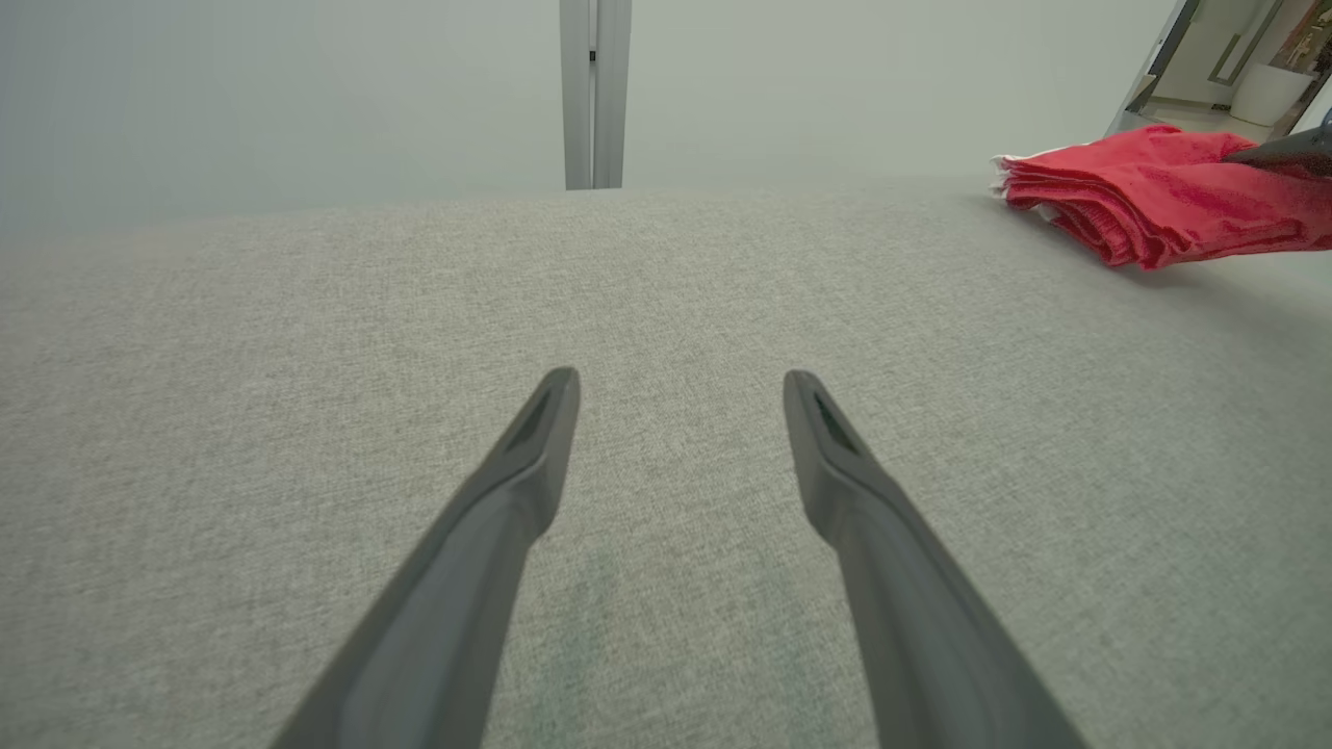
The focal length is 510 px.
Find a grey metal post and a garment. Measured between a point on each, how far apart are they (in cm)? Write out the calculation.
Grey metal post: pixel (593, 95), depth ≈ 59.5 cm
Garment: pixel (1154, 192), depth ≈ 30.6 cm
Gap across the image ≈ 44.3 cm
Depth gap = 59.5 − 30.6 = 28.9 cm
Straight-line distance = √(gap across the image² + depth gap²) = √(44.3² + 28.9²) = 52.9 cm
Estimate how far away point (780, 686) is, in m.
0.122
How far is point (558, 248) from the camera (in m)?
0.269
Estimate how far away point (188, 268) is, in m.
0.230
